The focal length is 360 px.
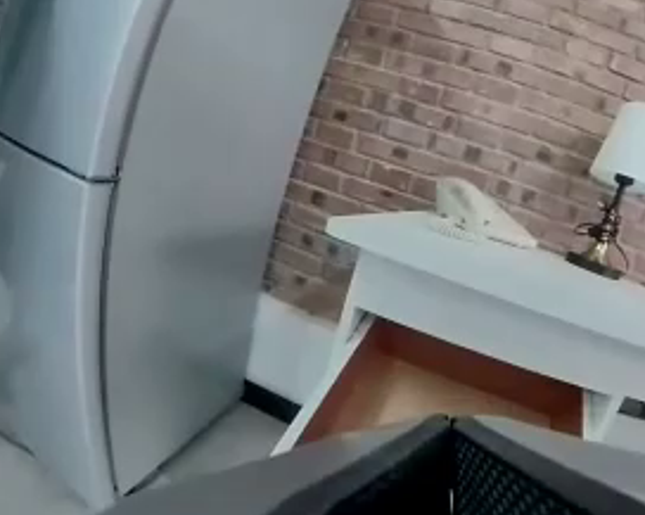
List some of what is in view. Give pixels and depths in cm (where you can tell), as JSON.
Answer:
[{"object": "drawer", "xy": [446, 388], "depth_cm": 46.2}, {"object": "desk", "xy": [627, 307]}]

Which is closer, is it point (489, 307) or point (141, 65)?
point (489, 307)

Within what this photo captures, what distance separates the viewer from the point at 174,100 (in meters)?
0.533

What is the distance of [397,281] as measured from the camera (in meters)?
0.366

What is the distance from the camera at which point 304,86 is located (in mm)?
814

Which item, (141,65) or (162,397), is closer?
(141,65)

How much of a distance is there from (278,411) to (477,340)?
2.931 ft

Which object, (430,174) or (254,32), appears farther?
(430,174)

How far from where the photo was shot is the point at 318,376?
1.043 metres

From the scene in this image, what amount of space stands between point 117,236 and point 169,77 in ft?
0.783

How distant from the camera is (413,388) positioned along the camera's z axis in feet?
1.524

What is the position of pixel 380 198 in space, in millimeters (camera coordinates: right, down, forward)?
(144, -152, 906)

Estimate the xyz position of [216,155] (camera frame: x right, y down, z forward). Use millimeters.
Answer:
(-198, -183, 668)

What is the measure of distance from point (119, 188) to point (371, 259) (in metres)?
0.382

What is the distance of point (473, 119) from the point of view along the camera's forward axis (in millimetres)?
780

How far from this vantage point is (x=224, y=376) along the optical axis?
38.82 inches

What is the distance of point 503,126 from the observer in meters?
0.751

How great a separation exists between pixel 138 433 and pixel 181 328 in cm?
23.3
